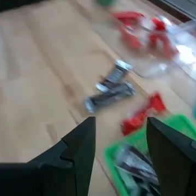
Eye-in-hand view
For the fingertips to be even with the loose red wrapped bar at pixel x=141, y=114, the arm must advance 14.7 cm.
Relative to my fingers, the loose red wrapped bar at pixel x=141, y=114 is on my right.
